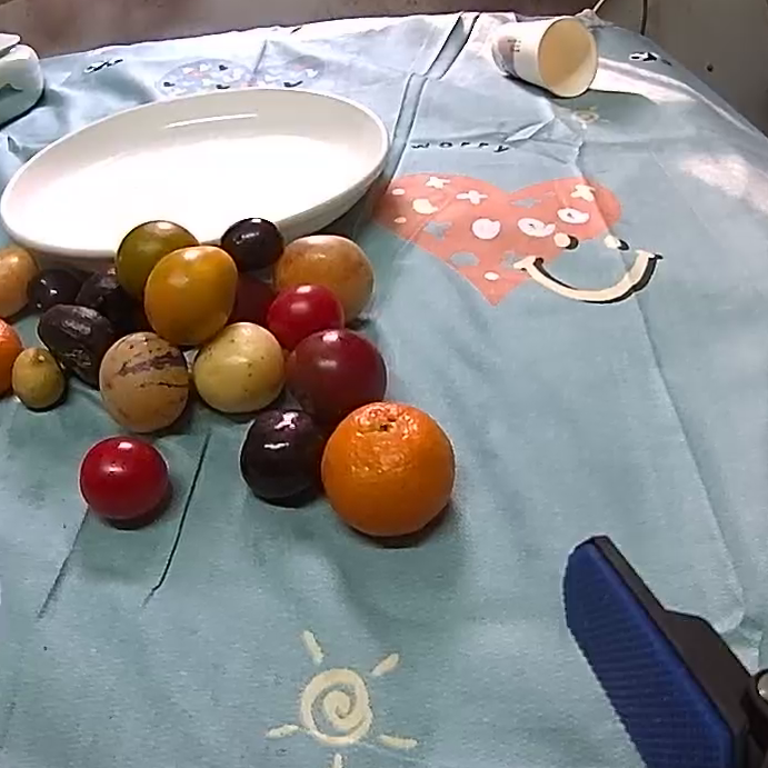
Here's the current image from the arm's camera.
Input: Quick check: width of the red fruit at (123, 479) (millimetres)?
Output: Close to 34 mm.
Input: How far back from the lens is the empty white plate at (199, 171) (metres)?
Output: Estimated at 0.468 m.
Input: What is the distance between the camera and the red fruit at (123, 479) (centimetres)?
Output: Somewhere near 23.9 cm.
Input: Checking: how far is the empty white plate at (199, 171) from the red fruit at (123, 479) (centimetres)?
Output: 28.7 cm or so.
